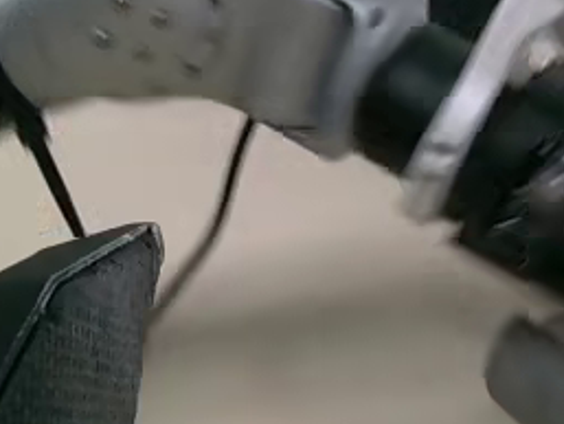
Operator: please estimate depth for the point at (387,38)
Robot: Approximately 25.0 centimeters.
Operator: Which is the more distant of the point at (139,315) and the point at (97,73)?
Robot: The point at (97,73).
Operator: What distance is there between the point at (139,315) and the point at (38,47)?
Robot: Approximately 17.0 centimeters.
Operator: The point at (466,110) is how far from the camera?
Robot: Approximately 23.5 centimeters.
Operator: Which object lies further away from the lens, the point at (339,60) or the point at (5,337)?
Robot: The point at (339,60).
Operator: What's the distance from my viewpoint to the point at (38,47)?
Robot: Approximately 24.7 centimeters.
